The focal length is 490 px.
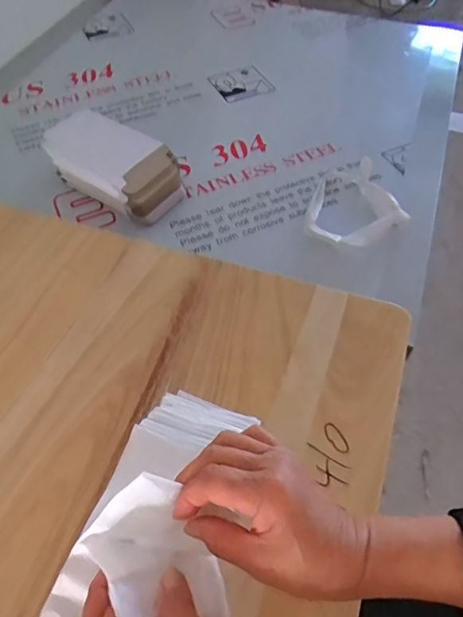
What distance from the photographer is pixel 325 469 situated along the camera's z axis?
40.3 centimetres

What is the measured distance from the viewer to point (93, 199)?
2.247 ft

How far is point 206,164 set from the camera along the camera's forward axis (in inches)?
29.08

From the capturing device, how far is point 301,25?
39.23 inches

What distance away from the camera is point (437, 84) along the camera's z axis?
938 millimetres

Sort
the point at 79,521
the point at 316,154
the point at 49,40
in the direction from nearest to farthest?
the point at 79,521 < the point at 316,154 < the point at 49,40

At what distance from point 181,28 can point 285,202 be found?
1.847 feet

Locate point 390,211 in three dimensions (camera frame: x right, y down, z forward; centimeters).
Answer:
(20.6, -12.6, 64.2)

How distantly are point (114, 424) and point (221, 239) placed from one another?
305 millimetres

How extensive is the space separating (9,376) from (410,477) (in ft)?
2.367

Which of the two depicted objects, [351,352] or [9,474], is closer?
[9,474]

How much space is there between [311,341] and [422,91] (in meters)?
0.715

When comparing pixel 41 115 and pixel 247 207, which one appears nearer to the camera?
pixel 247 207

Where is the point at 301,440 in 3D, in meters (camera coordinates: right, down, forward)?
(0.060, 0.111, 0.418)

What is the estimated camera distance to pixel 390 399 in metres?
0.445

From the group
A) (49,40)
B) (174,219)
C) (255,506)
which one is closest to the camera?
(255,506)

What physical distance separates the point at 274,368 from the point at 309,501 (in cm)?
17.9

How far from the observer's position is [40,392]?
17.58 inches

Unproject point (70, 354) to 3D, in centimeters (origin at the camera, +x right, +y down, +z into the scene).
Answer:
(-15.3, 4.3, 46.9)

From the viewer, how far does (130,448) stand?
0.386 meters

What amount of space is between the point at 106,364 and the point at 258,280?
180mm

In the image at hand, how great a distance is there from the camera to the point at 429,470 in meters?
0.901

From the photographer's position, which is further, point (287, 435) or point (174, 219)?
point (174, 219)
